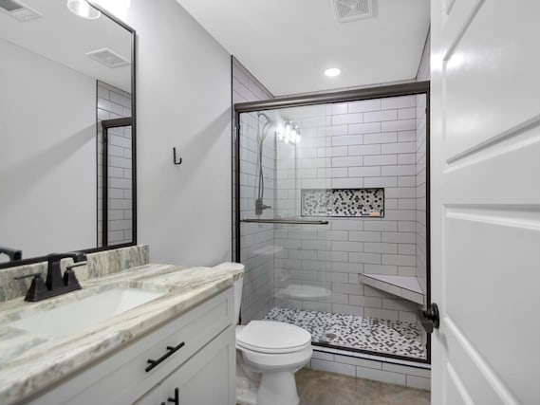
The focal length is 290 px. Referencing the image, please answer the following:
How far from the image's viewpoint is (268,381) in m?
1.75

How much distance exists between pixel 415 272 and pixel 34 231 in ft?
9.86

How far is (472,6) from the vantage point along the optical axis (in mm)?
615

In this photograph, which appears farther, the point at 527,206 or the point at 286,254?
the point at 286,254

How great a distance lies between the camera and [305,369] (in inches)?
89.8

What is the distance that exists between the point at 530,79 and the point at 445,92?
1.50 ft

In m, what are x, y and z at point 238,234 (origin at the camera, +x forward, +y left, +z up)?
(2.52, 0.27, -0.28)

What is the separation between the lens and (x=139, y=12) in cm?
158

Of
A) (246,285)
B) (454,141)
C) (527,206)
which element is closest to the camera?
(527,206)

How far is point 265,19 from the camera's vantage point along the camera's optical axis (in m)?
2.01

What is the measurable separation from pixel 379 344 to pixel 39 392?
2.44 metres

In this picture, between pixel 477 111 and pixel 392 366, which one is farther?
pixel 392 366

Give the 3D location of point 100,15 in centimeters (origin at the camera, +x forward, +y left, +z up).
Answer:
(135, 77, 85)

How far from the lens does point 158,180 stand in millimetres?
1691

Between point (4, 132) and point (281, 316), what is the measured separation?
223 centimetres

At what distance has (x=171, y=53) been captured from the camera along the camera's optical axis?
1.81 metres

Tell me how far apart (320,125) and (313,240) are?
0.99 metres

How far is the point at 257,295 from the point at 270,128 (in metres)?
1.48

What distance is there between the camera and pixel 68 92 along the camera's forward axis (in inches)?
47.3

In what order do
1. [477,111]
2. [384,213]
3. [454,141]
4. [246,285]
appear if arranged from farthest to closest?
[384,213] > [246,285] > [454,141] > [477,111]

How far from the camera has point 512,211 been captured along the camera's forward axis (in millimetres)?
478

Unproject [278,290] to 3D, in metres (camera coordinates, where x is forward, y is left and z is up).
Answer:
(2.59, -0.08, -0.79)

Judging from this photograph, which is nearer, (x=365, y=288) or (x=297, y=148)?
(x=297, y=148)
